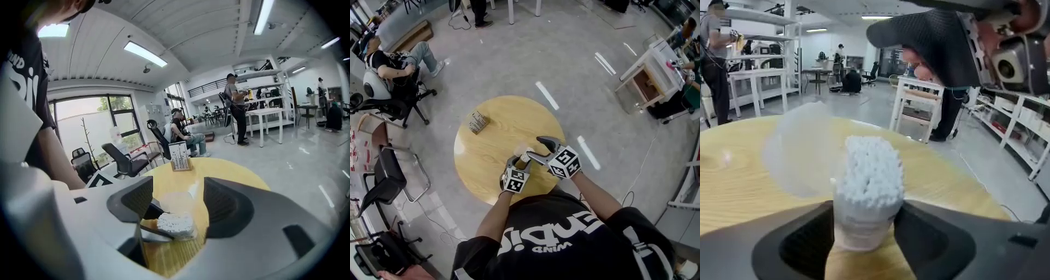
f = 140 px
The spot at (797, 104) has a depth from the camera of 2.56 m.
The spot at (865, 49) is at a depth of 4.47 m.
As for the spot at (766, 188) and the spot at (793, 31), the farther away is the spot at (793, 31).
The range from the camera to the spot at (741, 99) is 1.96 m.
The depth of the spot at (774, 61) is 2.66 m.
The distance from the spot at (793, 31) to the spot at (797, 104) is 2.02 m.
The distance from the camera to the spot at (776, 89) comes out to 2.85 m.
